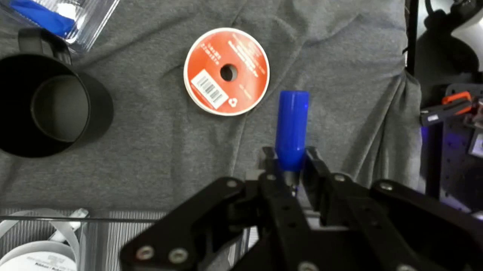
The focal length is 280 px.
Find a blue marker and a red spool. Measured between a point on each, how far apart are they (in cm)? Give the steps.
Blue marker: at (293, 128), depth ~ 16.1 cm
Red spool: at (245, 57), depth ~ 32.4 cm
Offset in the image plane ~ 9.2 cm
Depth offset = 32.4 - 16.1 = 16.3 cm
Distance = sqrt(offset in the image plane**2 + depth offset**2) = sqrt(9.2**2 + 16.3**2) = 18.7 cm
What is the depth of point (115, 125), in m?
0.323
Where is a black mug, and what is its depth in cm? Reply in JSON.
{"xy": [100, 108], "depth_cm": 26.4}
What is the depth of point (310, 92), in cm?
36.8
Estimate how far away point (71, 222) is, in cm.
30.8
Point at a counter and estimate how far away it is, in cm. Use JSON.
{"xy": [151, 158], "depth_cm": 33.3}
